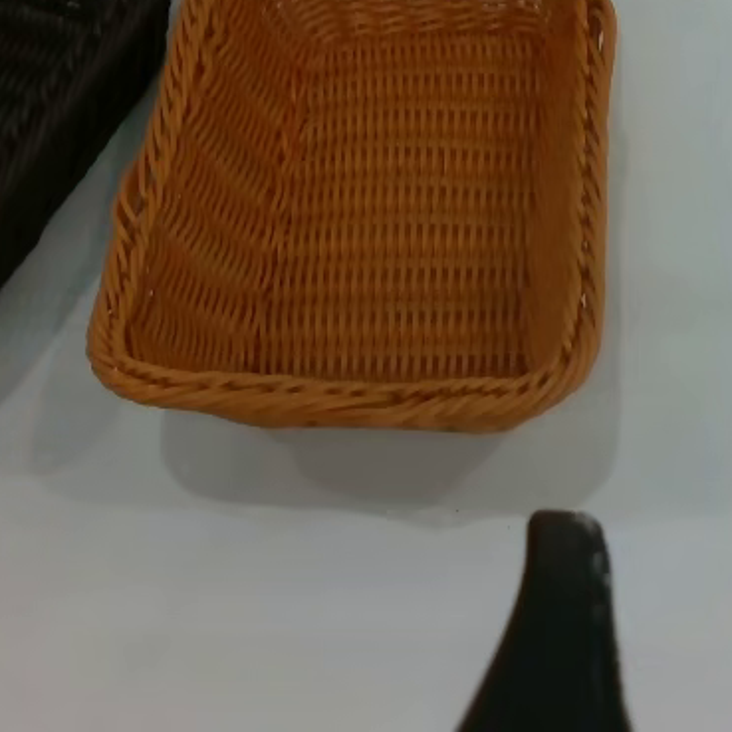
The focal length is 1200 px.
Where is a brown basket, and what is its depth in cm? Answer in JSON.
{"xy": [373, 155], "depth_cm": 60.5}
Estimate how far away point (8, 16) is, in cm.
69.5
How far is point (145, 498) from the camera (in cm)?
52.2
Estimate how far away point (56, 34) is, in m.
0.682
